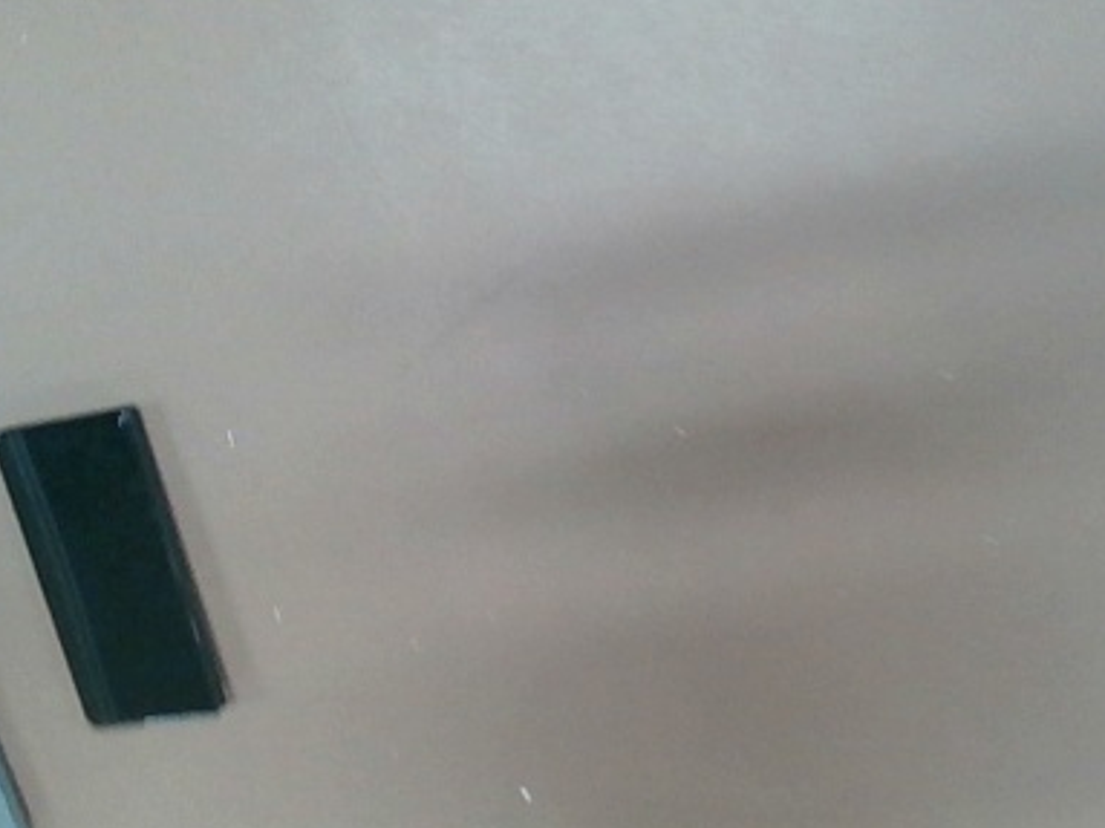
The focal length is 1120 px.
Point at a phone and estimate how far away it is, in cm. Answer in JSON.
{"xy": [113, 564], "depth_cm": 53.6}
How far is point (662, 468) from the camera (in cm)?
50.7
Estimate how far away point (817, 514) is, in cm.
50.9
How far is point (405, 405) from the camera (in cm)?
50.6
